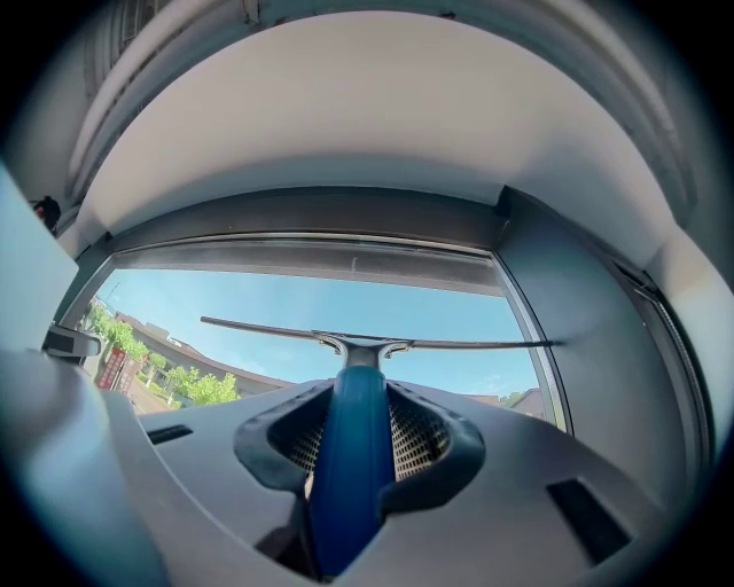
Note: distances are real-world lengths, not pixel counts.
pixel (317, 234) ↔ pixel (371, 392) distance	28.9 centimeters
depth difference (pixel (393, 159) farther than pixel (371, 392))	14.8 centimeters
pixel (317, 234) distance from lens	30.1 centimeters
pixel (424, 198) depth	27.1 centimeters
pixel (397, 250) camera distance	30.8 centimeters
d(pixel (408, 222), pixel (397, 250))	5.4 centimeters
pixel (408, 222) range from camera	27.9 centimeters
